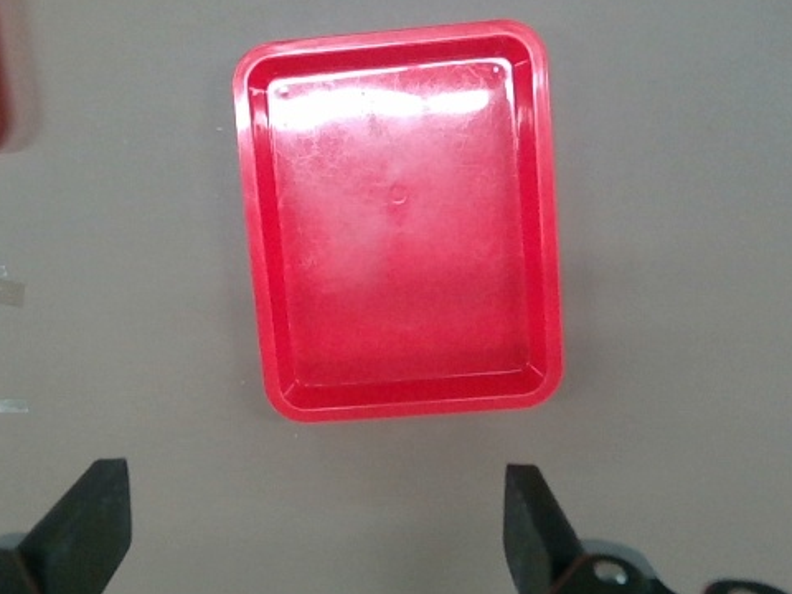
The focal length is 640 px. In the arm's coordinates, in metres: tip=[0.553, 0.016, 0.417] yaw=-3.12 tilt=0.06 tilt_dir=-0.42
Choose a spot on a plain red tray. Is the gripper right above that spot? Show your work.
Plain red tray: pixel (401, 226)
Spot straight below the gripper: (376, 269)
Gap right in the image ~ 0.023 m
Gap up in the image ~ 0.039 m
Image right, in the arm's axes = (cos(yaw), sin(yaw)) = (cos(-3.12), sin(-3.12)) = (-1.000, -0.022)
Image up, in the arm's axes = (-sin(yaw), cos(yaw)) = (0.022, -1.000)
Move = gap right * image right + gap up * image up = 0.023 * (-1.000, -0.022) + 0.039 * (0.022, -1.000) = (-0.022, -0.040) m
New position = tip + move = (0.553, 0.016) + (-0.022, -0.040) = (0.531, -0.024) m
Length of the move = sqrt((-0.022)**2 + (-0.040)**2) = 0.046 m
Lined up (within 0.02 m)? 0.046 >= 0.02, so no
